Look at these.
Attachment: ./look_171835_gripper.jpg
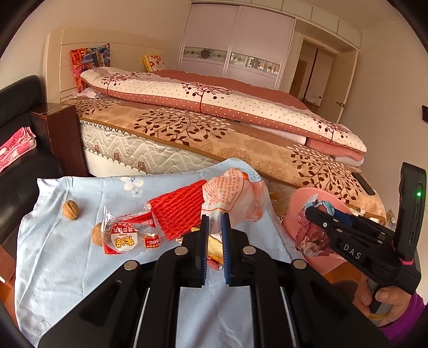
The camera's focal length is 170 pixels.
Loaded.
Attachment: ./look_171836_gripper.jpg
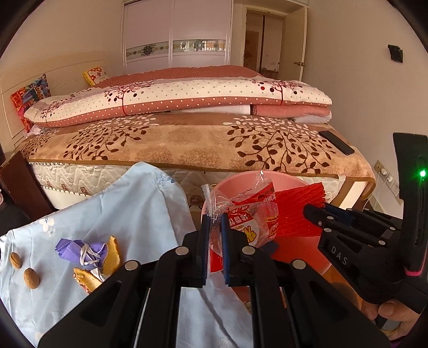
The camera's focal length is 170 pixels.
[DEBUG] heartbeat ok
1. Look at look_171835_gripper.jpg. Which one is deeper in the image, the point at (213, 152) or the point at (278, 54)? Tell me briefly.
The point at (278, 54) is further away.
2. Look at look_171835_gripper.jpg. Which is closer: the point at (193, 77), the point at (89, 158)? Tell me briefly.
That's the point at (89, 158).
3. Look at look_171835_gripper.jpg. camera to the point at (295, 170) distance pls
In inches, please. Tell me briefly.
20 inches.
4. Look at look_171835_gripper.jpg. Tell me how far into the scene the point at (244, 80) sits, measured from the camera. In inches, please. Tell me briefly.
Looks like 90 inches.
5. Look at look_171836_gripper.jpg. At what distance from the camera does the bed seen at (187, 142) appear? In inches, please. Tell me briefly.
It's about 17 inches away.
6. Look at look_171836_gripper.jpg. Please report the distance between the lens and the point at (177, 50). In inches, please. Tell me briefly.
The camera is 75 inches from the point at (177, 50).
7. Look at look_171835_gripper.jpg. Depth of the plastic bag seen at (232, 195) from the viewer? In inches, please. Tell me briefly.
The depth is 5 inches.
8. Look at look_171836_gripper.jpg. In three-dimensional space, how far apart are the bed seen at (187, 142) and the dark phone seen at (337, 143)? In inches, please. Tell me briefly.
My estimate is 21 inches.
